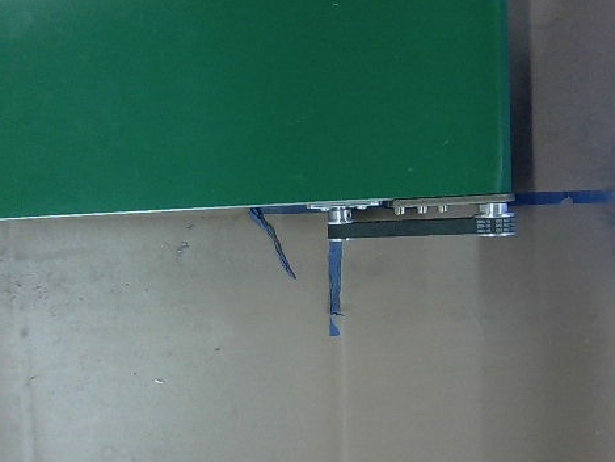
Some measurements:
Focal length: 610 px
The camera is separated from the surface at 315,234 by 46 centimeters.
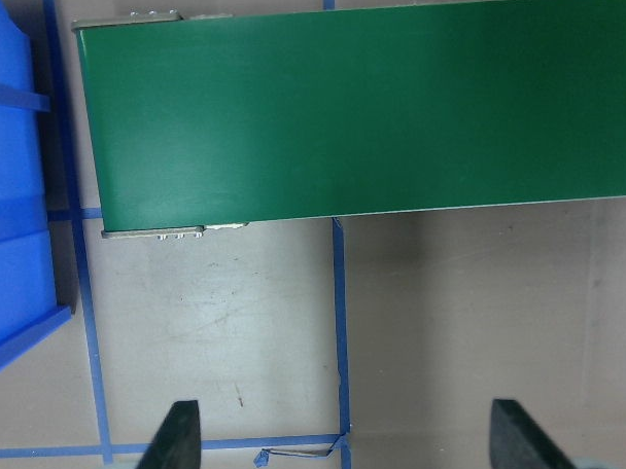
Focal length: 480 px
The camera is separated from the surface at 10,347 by 35 centimeters.
